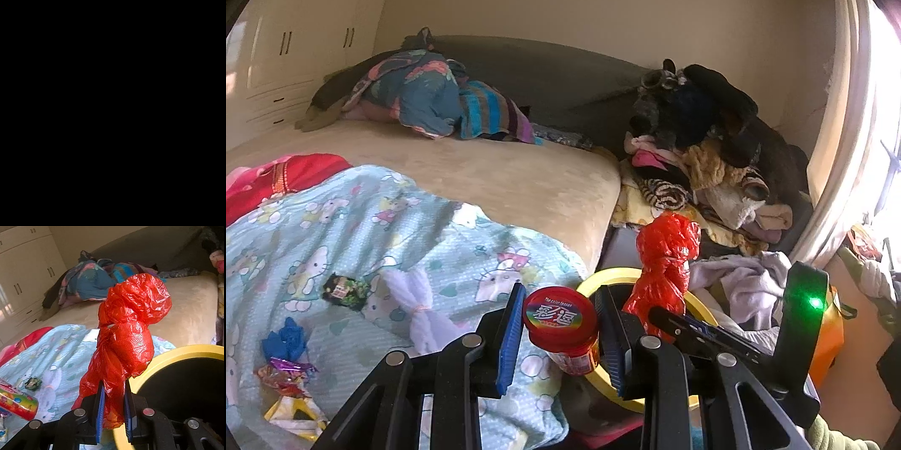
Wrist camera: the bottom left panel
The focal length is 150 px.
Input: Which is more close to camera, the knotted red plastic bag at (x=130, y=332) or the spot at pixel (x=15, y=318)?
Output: The knotted red plastic bag at (x=130, y=332).
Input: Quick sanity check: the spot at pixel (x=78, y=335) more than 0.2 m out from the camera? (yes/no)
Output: Yes.
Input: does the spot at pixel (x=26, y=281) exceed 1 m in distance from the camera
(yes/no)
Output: Yes.
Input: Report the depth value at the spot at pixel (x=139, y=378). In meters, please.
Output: About 0.25 m.
